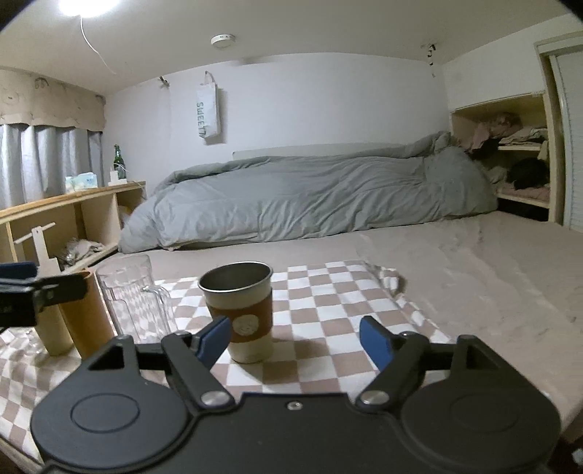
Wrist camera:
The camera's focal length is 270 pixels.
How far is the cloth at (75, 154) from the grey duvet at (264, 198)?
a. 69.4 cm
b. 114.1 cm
b. 114.1 cm
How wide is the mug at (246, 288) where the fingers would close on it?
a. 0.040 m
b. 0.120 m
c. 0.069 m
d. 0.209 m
c. 0.069 m
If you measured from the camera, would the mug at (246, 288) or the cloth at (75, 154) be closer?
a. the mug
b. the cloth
a. the mug
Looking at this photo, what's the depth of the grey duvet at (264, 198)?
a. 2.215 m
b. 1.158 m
b. 1.158 m
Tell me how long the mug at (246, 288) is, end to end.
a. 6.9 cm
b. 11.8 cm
b. 11.8 cm
